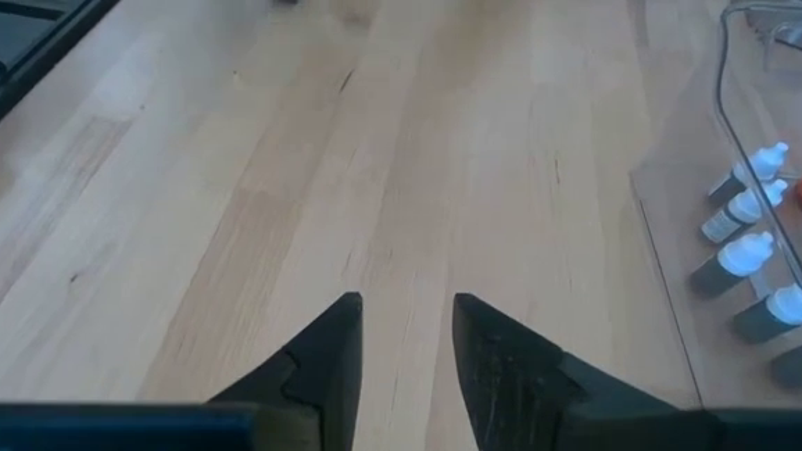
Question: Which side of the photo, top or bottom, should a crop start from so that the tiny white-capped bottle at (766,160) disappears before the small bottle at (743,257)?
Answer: top

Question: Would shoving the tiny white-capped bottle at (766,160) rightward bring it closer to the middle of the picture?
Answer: no

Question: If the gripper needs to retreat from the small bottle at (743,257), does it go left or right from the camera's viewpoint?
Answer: left

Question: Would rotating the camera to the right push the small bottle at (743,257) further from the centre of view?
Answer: no

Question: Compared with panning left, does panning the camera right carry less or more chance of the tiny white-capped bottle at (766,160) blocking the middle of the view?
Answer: more

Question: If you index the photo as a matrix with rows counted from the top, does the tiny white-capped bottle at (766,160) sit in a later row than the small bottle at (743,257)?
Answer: no

